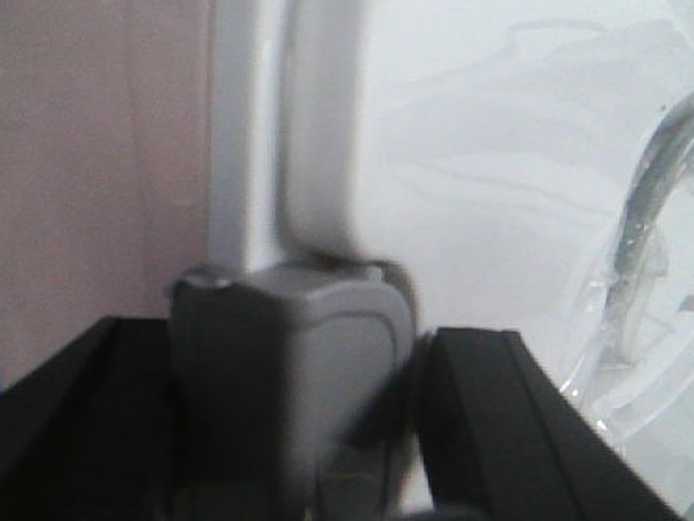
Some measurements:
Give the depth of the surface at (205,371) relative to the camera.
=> 9.5 cm
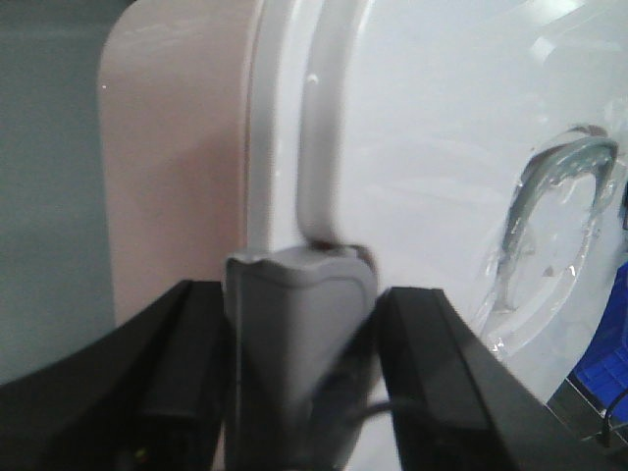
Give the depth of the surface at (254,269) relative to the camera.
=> 9.3 cm
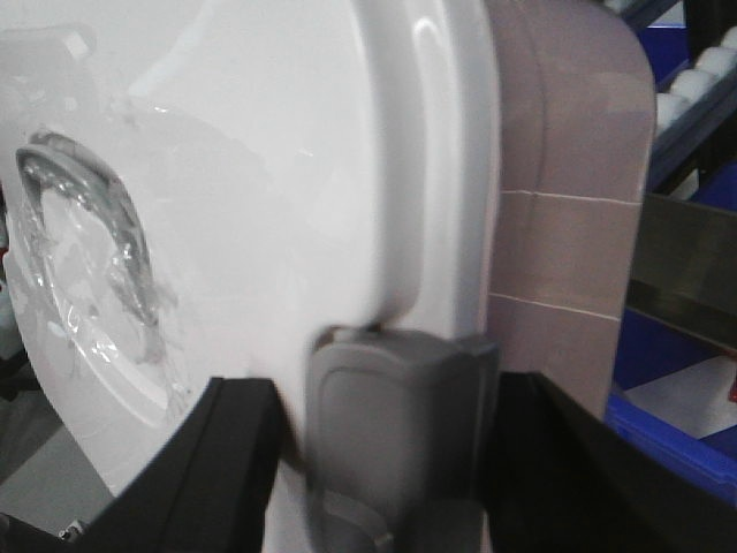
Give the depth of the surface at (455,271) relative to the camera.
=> 8.5 cm
